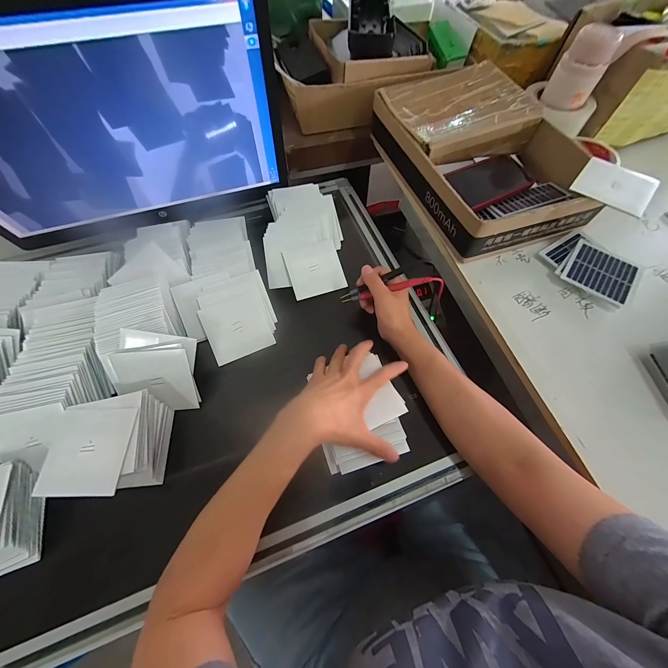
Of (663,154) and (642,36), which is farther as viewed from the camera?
(663,154)

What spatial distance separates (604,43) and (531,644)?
718 mm

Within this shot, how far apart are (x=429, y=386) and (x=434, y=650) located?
23.4 cm

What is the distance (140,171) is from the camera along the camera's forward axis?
0.45 metres

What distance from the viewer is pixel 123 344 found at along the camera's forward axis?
0.36 m

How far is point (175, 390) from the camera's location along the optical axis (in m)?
0.38

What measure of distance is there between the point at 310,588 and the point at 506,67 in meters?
0.97

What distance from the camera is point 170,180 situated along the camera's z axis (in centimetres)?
48.3

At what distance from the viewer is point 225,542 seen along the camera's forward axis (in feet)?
0.82

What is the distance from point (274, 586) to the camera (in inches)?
17.20

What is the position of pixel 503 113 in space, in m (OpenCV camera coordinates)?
(0.272, -0.353, 0.460)

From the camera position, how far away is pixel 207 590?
0.24 m

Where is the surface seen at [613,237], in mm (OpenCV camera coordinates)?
(478, -164, 491)

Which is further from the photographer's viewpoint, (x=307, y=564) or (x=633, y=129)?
(x=633, y=129)

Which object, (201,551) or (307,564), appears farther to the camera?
(307,564)

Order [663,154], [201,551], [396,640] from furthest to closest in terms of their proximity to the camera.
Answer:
1. [663,154]
2. [201,551]
3. [396,640]

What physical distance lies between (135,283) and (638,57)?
0.83 m

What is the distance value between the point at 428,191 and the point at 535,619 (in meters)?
0.49

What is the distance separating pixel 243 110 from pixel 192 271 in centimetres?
25.1

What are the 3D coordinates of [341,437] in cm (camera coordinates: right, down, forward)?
(0.8, 10.5, 29.1)

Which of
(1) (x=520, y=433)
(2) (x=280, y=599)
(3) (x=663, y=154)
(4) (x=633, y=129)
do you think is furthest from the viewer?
(3) (x=663, y=154)

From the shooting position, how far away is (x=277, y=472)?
0.893 feet

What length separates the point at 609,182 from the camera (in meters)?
0.39
